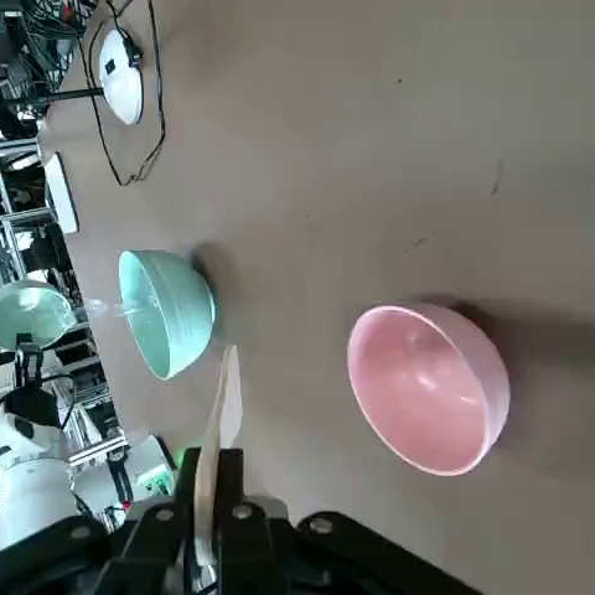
[request] gripper aperture needed for the light pink bowl @ (429,374), in inches? No need to be exact. Number only.
[reply] 4
[request] Can you estimate how far the small green bowl @ (166,298) is from the light pink bowl @ (429,374), in inches? No need to be exact. Number only.
[reply] 14
[request] Please report the distance between the lens and the light pink bowl @ (429,374). [inches] No need to be exact. Number only.
[reply] 14
[request] What's the depth to the small green bowl @ (166,298), in inches? No need to be exact. Number only.
[reply] 25
